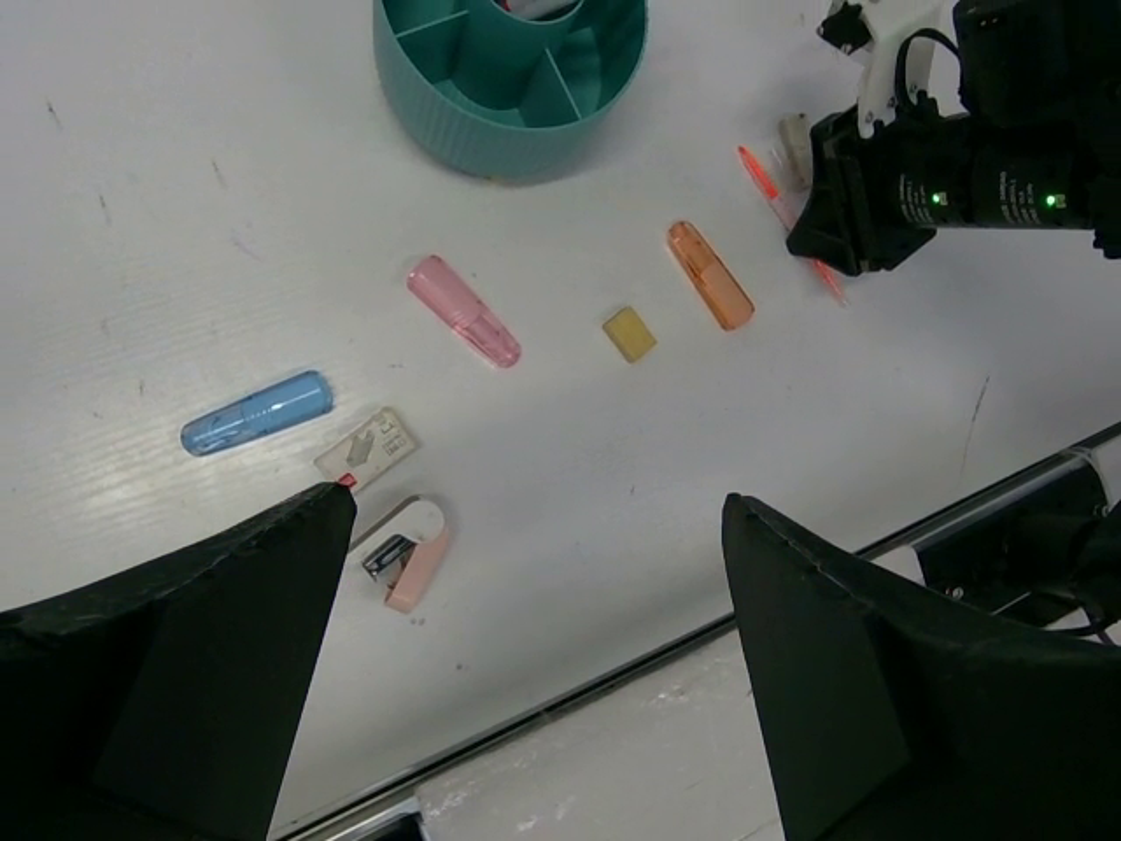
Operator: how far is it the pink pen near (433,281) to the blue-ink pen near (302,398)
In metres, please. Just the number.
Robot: 0.106
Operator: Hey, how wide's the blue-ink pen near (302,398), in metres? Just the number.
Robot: 0.024
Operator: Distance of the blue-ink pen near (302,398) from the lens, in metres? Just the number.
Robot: 0.402
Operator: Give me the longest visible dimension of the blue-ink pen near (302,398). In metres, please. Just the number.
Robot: 0.086
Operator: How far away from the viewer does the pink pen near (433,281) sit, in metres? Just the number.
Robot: 0.427
